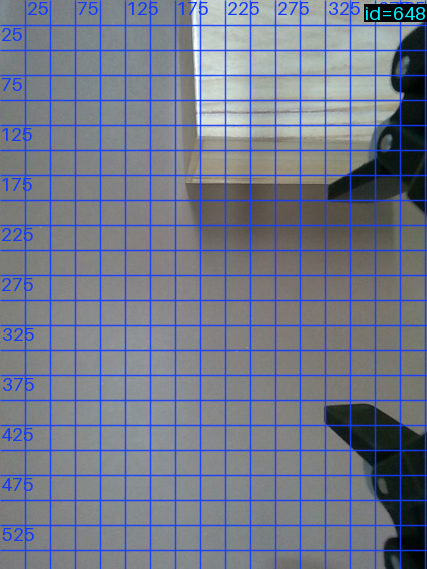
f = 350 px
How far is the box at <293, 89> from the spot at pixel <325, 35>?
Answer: 8.2 centimeters
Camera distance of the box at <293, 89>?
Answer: 42.1 centimeters
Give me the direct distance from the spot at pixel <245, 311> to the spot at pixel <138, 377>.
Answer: 22.3 centimeters
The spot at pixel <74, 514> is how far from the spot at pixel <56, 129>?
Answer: 65.8 centimeters
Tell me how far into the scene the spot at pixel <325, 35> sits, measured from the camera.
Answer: 42.6 centimeters
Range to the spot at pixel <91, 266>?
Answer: 58.8 centimeters
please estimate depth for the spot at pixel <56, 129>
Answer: 57.7 centimeters
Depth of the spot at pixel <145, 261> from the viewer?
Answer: 60.2 centimeters
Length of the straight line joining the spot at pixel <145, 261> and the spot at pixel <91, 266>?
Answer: 9.2 centimeters
